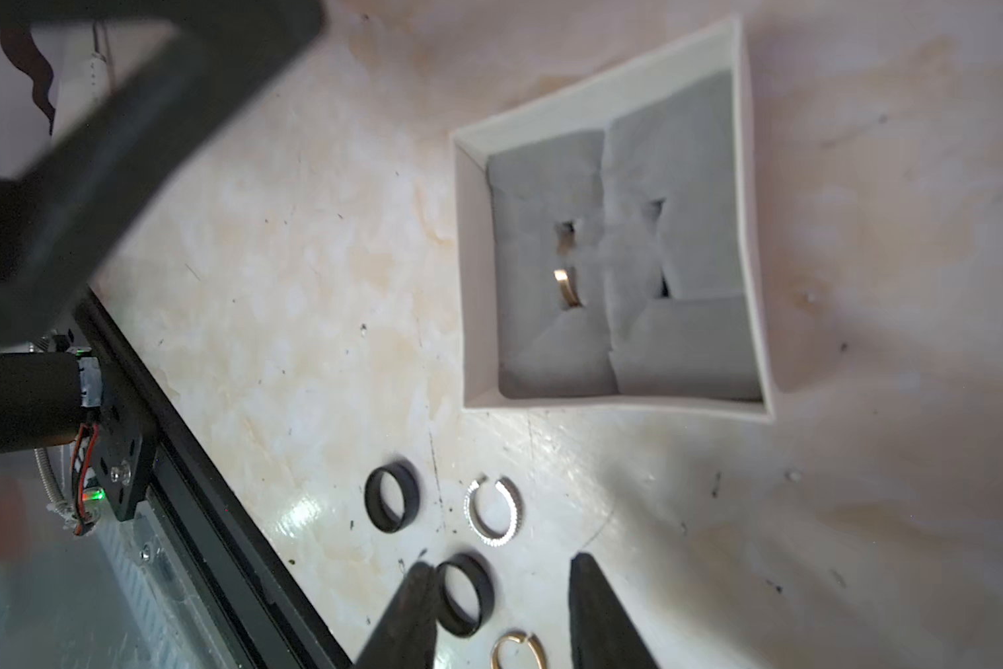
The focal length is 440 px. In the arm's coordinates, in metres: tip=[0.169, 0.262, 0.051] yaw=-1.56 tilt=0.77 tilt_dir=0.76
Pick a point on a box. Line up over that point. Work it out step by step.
Box: at (604, 102)
Going straight down, the gripper lands at: (588, 523)
Gap right in the picture: about 0.015 m
Gap up in the picture: about 0.105 m
Picture right, in the arm's axes = (cos(yaw), sin(yaw)) = (cos(-1.56), sin(-1.56)) = (0.011, -1.000)
Picture up, in the arm's axes = (-sin(yaw), cos(yaw)) = (1.000, 0.011)
Move = gap right * picture right + gap up * picture up = 0.015 * (0.011, -1.000) + 0.105 * (1.000, 0.011) = (0.105, -0.014) m
Target = tip + move = (0.169, 0.262) + (0.105, -0.014) = (0.274, 0.248) m
Distance to move = sqrt(0.105^2 + (-0.014)^2) = 0.106 m
Already lined up (within 0.02 m)? 0.106 >= 0.02, so no
